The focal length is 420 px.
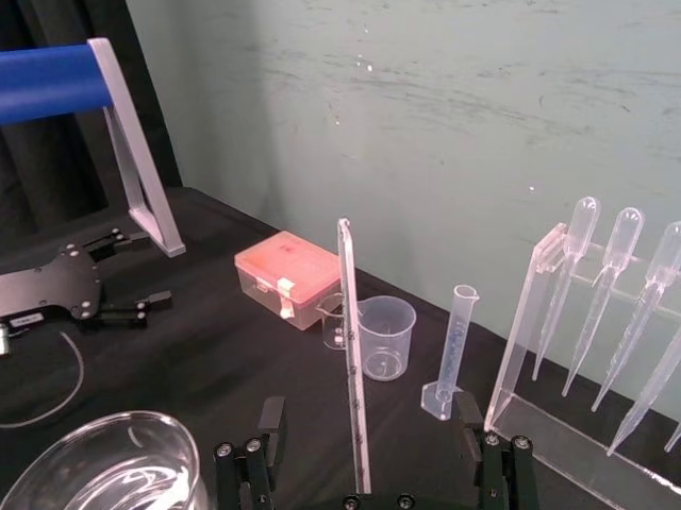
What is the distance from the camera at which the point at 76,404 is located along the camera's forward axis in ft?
1.307

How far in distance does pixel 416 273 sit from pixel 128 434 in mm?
698

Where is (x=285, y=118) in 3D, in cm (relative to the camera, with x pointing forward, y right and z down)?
(94.6, -13.3, -32.5)

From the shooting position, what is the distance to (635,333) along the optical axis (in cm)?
25.8

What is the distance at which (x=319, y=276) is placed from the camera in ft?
1.543

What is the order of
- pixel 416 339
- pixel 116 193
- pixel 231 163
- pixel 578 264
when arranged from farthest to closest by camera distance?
1. pixel 231 163
2. pixel 116 193
3. pixel 416 339
4. pixel 578 264

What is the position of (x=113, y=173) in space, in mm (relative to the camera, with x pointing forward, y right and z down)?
(874, -486, -185)

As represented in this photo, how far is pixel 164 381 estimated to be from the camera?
419 mm

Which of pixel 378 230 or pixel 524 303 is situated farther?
pixel 378 230

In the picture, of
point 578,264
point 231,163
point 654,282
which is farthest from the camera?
point 231,163

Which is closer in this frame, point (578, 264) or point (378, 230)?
point (578, 264)

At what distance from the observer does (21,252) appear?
24.47 inches

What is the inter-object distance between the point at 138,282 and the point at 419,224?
19.87 inches

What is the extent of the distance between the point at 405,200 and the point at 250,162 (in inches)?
19.87

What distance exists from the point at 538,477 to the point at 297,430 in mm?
202

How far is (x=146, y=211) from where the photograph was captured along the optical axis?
0.676m

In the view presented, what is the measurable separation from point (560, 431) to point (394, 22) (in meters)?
0.621

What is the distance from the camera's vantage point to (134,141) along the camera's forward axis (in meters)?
0.536

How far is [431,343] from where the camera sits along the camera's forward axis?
45.5cm

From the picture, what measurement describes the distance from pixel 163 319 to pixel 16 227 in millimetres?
790

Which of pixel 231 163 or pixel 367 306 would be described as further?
pixel 231 163

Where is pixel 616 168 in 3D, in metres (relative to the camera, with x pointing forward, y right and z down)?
(0.542, 0.355, -0.122)

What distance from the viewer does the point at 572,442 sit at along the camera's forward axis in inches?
13.71
